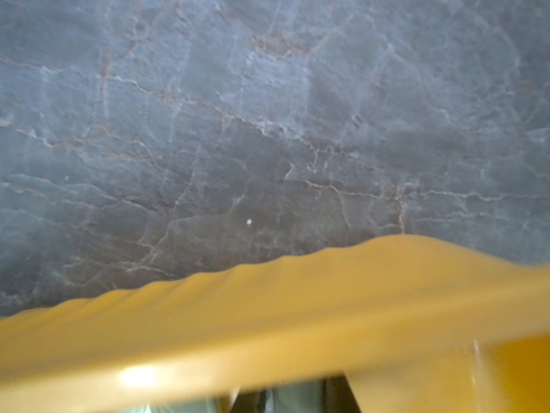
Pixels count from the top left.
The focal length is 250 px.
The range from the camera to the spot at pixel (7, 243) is 10.4 cm.
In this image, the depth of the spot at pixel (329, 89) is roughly 8.7 cm.
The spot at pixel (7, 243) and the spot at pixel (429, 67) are 17.0 cm apart.
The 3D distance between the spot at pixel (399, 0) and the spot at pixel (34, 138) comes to 13.9 cm.
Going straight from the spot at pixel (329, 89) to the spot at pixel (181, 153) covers 5.9 cm.
